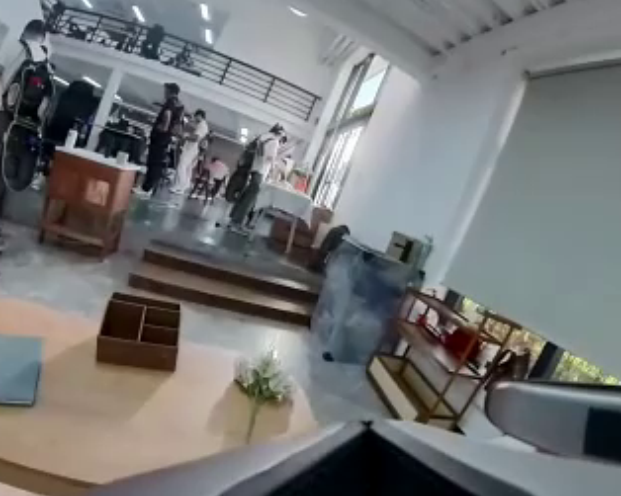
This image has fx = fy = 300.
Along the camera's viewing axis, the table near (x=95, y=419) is 461 millimeters out.
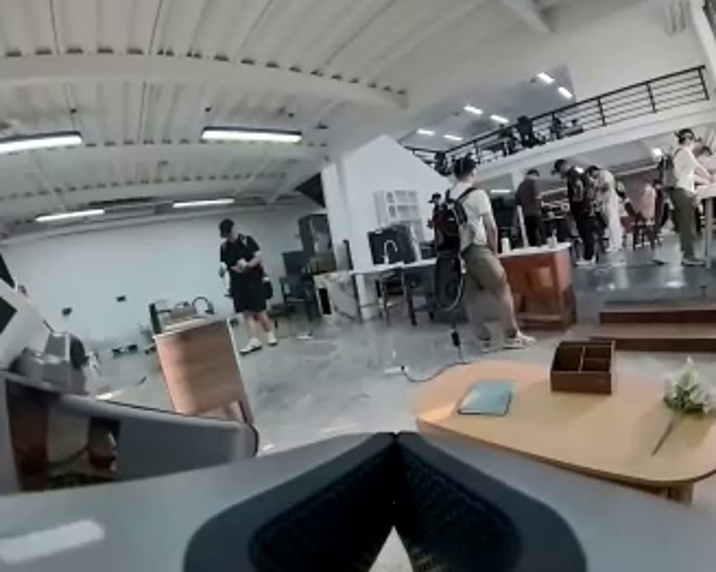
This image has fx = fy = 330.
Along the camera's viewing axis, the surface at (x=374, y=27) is 2267 millimeters out.
